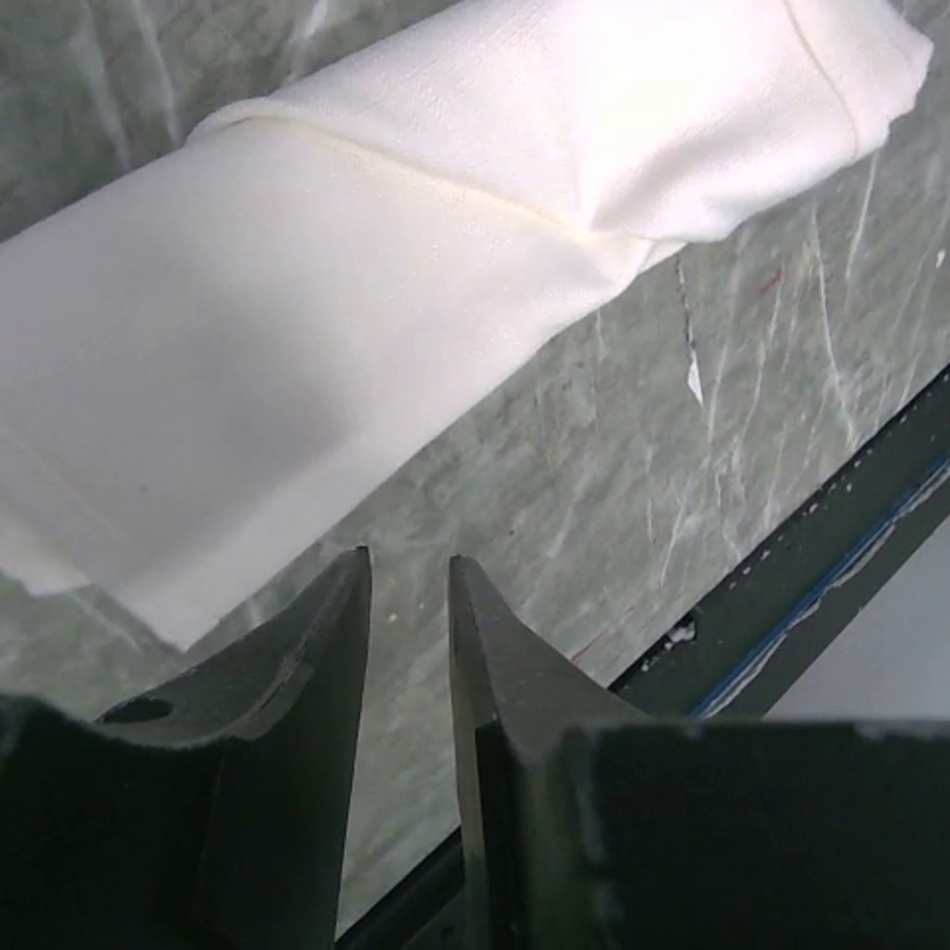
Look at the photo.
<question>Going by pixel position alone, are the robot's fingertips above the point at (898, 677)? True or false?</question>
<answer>True.</answer>
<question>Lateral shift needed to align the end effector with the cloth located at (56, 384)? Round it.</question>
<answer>Probably 7 cm left.</answer>
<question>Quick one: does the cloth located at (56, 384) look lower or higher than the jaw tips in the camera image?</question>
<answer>The cloth located at (56, 384) is higher in the camera image.</answer>
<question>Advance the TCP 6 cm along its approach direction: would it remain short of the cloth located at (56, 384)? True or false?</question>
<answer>False</answer>
